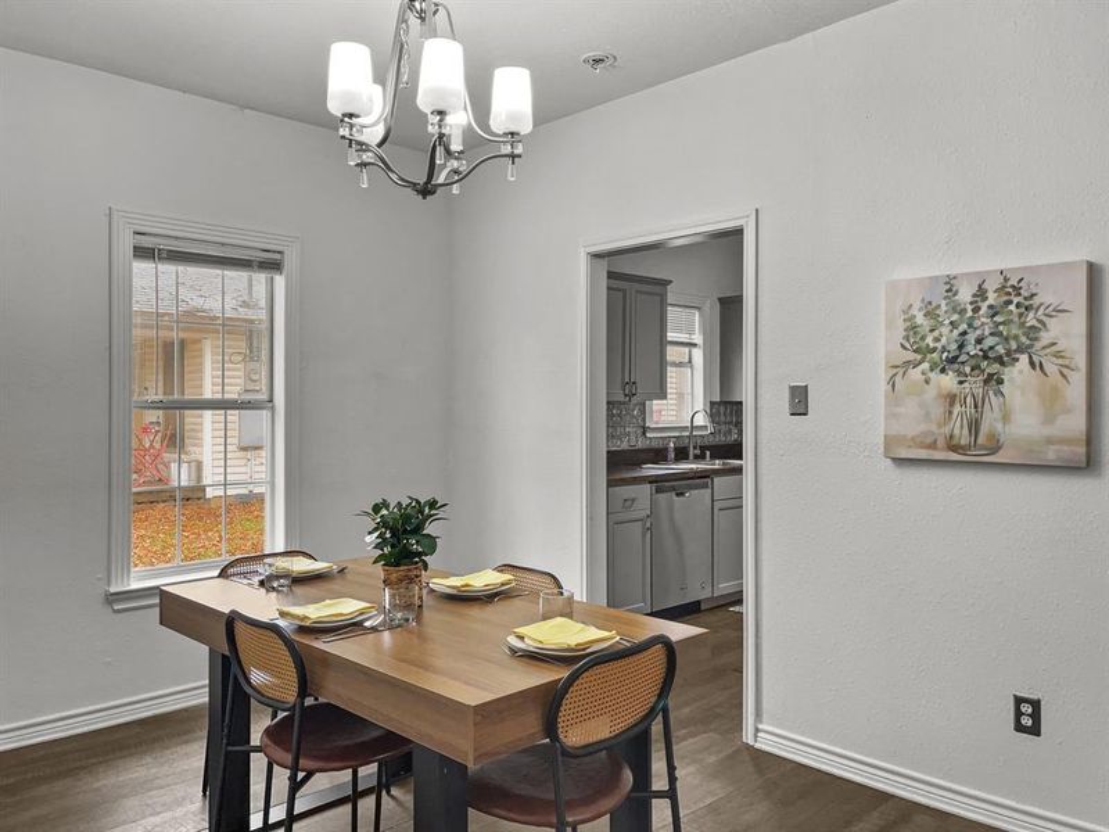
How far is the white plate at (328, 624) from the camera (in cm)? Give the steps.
Edge pixels: (279, 618), (377, 616)
Actual span ~ 26.8 cm
Apparent span = sqrt((377 - 279)**2 + (618 - 616)**2) = 98 px
Focal length ~ 870 px
Depth = focal length * actual span / apparent span = 870 * 26.8 / 98 = 237.9 cm
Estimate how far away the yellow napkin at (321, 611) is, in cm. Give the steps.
Edge pixels: (280, 617), (376, 605)
Actual span ~ 26.9 cm
Apparent span = sqrt((376 - 280)**2 + (617 - 605)**2) = 97 px
Depth = focal length * actual span / apparent span = 870 * 26.9 / 97 = 241.3 cm
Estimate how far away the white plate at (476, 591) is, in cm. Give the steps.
Edge pixels: (428, 587), (512, 589)
Actual span ~ 26.5 cm
Apparent span = sqrt((512 - 428)**2 + (589 - 587)**2) = 84 px
Depth = focal length * actual span / apparent span = 870 * 26.5 / 84 = 274.5 cm
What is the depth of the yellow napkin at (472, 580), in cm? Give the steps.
Edge pixels: (430, 585), (512, 575)
Actual span ~ 27.0 cm
Apparent span = sqrt((512 - 430)**2 + (585 - 575)**2) = 83 px
Depth = focal length * actual span / apparent span = 870 * 27.0 / 83 = 283.0 cm
